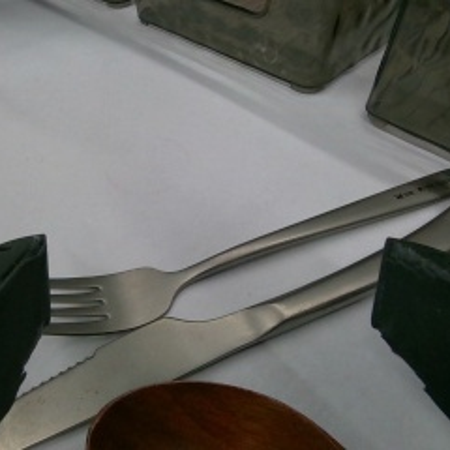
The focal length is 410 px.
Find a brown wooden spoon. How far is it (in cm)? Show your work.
Location: (182, 415)
Edge pixels: (98, 415), (302, 415)
Size in the image = 302 - 98 = 204 px
Real size ≈ 5.3 cm
Depth = focal length × real size / size in the image = 410 × 5.3 / 204 = 10.7 cm
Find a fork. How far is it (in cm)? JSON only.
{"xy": [105, 304], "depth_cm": 14.1}
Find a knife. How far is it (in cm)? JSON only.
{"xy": [171, 347], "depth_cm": 12.8}
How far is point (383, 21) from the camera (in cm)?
22.2
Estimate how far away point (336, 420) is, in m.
0.112
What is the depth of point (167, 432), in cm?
10.6
